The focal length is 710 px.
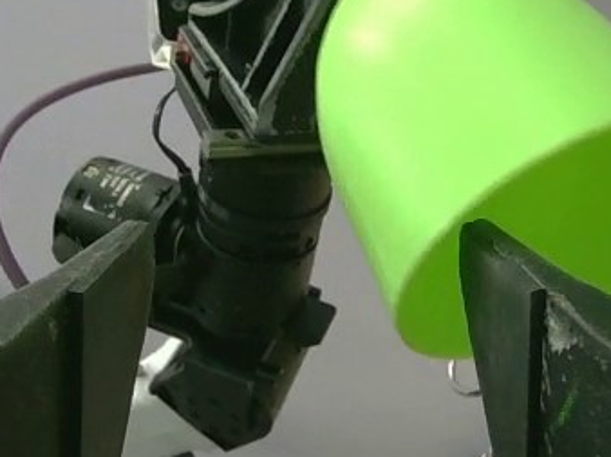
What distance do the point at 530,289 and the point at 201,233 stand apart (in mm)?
232

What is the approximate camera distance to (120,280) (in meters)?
0.125

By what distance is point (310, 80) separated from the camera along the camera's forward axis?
23.8 centimetres

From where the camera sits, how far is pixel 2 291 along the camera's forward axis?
0.782 meters

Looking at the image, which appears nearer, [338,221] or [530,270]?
[530,270]

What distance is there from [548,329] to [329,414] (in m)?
0.788

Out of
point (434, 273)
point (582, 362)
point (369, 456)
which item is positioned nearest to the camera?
point (582, 362)

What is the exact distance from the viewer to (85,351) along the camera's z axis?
10.6 cm

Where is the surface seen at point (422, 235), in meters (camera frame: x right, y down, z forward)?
(0.022, 0.001, 0.135)

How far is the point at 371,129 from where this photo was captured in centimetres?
15.6

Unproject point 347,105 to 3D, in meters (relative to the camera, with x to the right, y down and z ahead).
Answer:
(0.010, -0.029, 0.166)

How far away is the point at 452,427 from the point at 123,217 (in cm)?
66.5

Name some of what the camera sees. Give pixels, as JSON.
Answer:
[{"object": "wine glass", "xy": [499, 132]}]

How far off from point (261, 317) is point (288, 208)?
0.063 meters

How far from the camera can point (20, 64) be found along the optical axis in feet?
2.425

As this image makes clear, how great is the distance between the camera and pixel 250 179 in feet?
0.941

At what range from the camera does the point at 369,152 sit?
155 mm

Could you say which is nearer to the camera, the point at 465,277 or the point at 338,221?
the point at 465,277
